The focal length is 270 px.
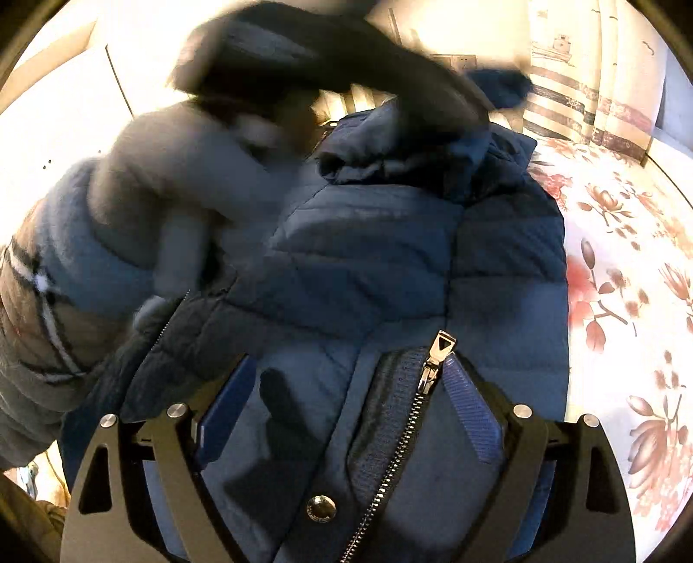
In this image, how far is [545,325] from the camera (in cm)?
10.1

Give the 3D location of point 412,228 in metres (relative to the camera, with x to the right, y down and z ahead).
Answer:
(0.040, -0.036, 0.160)

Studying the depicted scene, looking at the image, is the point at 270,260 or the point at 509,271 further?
the point at 270,260

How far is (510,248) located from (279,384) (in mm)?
144

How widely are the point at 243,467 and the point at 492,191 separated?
223 mm

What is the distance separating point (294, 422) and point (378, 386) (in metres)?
0.040

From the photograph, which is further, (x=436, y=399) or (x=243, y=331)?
(x=243, y=331)

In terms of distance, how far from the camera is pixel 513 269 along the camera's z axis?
0.125 meters

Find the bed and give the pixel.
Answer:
(627,260)

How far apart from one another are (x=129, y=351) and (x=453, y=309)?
9.45 inches

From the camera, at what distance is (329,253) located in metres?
0.167

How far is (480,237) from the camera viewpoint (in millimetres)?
142

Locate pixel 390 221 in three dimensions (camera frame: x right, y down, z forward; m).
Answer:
(0.027, -0.042, 0.169)

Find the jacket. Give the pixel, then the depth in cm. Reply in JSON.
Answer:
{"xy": [367, 260], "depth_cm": 15.4}

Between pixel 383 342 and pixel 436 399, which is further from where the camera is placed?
pixel 383 342

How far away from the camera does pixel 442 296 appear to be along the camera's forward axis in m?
0.127

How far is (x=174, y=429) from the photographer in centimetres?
5.8

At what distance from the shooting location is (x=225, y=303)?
164 millimetres

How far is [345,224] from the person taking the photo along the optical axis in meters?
0.181
